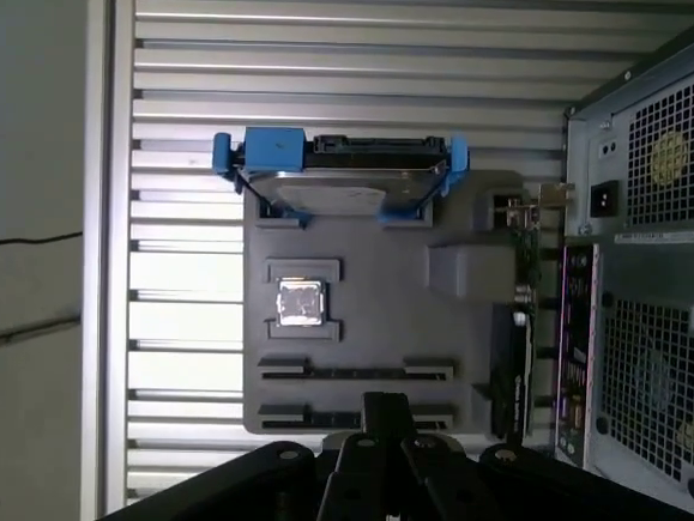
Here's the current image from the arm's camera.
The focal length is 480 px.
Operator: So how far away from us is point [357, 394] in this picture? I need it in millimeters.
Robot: 364
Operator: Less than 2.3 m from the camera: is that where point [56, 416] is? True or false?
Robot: true
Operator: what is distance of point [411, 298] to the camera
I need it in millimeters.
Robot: 366
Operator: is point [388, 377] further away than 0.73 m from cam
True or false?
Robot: false
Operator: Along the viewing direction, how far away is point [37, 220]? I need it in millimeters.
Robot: 1223
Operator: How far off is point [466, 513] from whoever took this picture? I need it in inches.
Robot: 3.2
